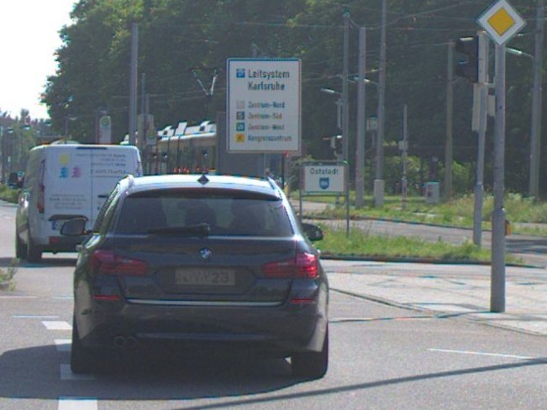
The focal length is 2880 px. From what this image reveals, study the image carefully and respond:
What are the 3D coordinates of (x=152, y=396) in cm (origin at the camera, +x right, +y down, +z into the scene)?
(-84, 131, 1986)

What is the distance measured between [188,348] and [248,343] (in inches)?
16.2

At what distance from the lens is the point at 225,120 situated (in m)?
73.7

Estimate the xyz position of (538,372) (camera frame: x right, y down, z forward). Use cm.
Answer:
(208, 131, 2271)

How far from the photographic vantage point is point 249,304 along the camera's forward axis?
63.8 feet

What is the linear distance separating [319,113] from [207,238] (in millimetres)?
54229

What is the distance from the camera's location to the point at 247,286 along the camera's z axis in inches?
773

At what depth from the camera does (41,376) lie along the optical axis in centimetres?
2131

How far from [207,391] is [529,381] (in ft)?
8.88

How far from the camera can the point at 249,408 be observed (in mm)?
18791

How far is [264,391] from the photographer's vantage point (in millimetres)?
20375

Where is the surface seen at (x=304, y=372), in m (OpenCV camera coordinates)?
(0.22, 1.19, 20.56)

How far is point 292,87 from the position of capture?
73.8 m

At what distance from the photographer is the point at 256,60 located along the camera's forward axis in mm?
73820

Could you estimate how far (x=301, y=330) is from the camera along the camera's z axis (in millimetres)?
19561

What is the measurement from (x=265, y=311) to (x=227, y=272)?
0.37 meters
